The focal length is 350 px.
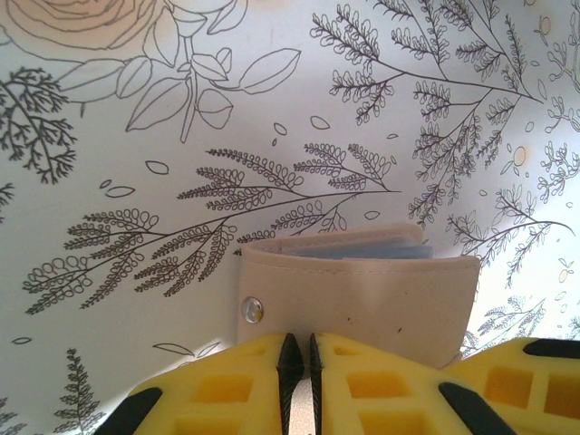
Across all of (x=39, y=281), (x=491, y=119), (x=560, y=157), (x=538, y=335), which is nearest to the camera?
(x=39, y=281)

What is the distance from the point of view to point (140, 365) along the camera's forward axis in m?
0.09

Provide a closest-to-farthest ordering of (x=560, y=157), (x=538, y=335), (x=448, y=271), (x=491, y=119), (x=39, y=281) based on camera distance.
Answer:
(x=39, y=281) → (x=448, y=271) → (x=491, y=119) → (x=560, y=157) → (x=538, y=335)

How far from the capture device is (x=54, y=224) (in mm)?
77

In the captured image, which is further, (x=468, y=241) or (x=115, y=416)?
(x=468, y=241)

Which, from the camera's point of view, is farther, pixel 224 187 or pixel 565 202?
pixel 565 202

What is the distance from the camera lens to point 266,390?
62 mm

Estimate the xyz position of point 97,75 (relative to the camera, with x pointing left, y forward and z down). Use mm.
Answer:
(43, 76, -31)

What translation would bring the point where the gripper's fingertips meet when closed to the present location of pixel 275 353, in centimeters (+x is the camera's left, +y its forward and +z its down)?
(0.6, -1.8, -0.5)

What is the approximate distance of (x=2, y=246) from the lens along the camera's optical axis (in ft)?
0.24

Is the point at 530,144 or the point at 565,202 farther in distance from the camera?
the point at 565,202

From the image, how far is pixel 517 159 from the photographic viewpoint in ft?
0.51

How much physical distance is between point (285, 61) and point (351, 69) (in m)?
0.02

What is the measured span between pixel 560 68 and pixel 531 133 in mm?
33

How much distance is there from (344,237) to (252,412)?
69mm

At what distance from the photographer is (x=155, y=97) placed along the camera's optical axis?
0.270ft

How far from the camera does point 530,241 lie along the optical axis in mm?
175

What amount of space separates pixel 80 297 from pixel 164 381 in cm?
3.4

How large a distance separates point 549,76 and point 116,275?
0.19 m

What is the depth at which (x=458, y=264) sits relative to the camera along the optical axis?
0.10 meters

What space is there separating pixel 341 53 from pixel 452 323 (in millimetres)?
89

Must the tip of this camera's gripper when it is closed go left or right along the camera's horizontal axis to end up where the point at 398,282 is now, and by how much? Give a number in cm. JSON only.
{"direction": "right", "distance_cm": 2.7}

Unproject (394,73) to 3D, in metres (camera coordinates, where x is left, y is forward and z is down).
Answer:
(-0.033, 0.115, -0.047)

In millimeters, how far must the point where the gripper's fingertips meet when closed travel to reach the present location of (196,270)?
35

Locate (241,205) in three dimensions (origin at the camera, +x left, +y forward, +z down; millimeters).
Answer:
(14, 98, -4)

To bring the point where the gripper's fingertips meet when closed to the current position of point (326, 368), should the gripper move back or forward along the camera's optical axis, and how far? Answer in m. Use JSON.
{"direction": "back", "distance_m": 0.024}

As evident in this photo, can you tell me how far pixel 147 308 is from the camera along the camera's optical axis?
91 mm
